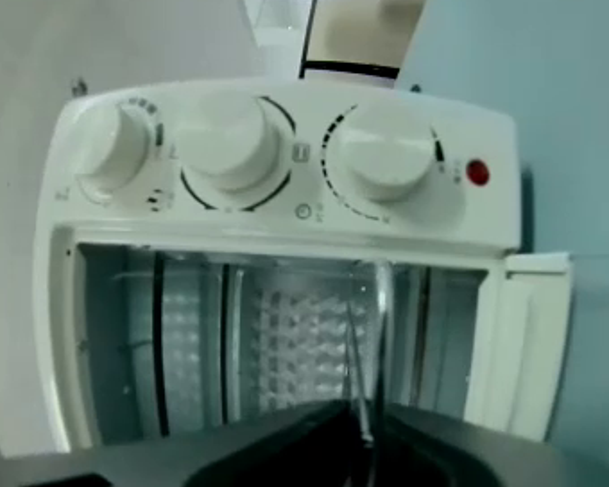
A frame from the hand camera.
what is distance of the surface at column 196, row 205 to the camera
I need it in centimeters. 11.3 centimeters.
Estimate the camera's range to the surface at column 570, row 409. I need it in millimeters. 70 millimeters.
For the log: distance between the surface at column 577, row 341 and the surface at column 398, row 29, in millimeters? 1085 millimeters.
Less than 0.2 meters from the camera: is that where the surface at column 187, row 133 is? Yes.
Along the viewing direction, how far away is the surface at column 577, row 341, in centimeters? 7.6 centimeters.
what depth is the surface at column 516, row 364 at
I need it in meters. 0.086 meters.
